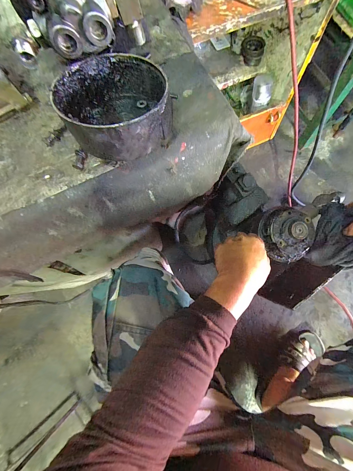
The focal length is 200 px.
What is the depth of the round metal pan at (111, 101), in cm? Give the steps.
Opposite edges: (52, 105), (172, 105)
Actual size ≈ 13.2 cm
Size in pixels = 172 - 52 = 120 px
Distance = focal length * actual size / size in pixels = 200 * 13.2 / 120 = 22.0 cm
